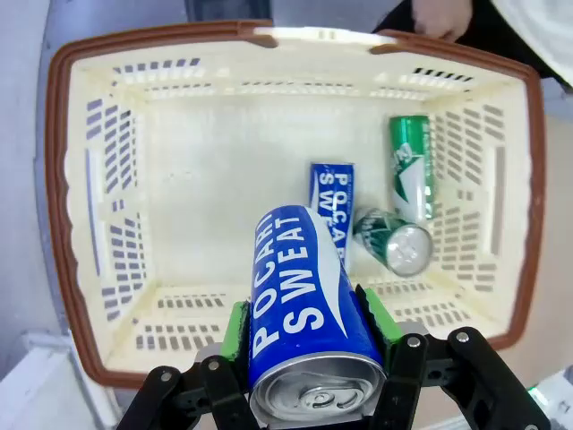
How far is the slim blue can located at 299,300 located from the basket floor located at 242,170?
Answer:
28.9 cm
How far away does the spot at pixel 358,136 sit from the point where this was shot?
Answer:
39.2 cm
Relative to the camera, is the slim blue can located at 299,300 farther off than the spot at pixel 541,365?
Answer:
Nope
Which is nearer to the camera, would you say: the spot at pixel 93,305 or the spot at pixel 156,100?
Answer:
The spot at pixel 93,305
Compute the depth of the basket floor located at 242,170 in camera coordinates.
Answer:
38.6 cm
How much distance separates the camera from the spot at pixel 300,390?
Answer:
9.7 cm
At what distance from the camera does the spot at pixel 376,195 appear?
Answer:
40.8 cm
